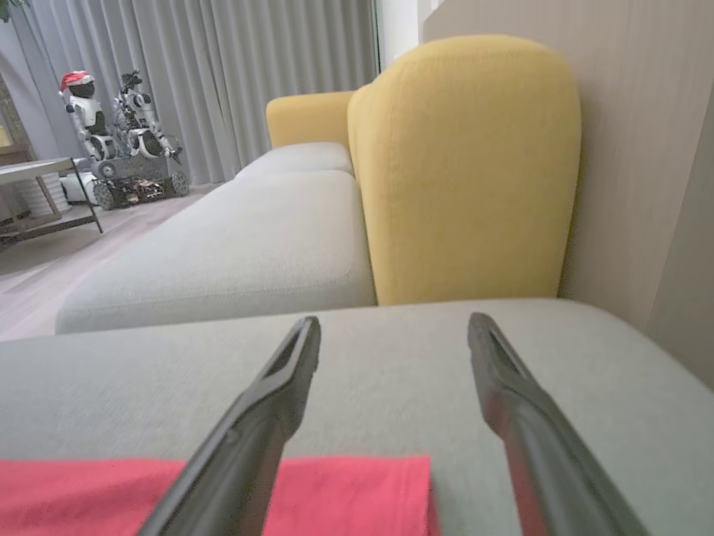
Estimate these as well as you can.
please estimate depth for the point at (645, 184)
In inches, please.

It's 16.6 inches away.

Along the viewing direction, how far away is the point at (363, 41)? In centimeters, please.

Approximately 333.6 centimeters.

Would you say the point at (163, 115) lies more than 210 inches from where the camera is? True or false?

False.

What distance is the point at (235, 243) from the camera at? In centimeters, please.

Somewhere near 75.7 centimeters.

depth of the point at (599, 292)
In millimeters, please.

Depth: 516 millimeters.

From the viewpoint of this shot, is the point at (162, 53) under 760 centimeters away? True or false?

True.

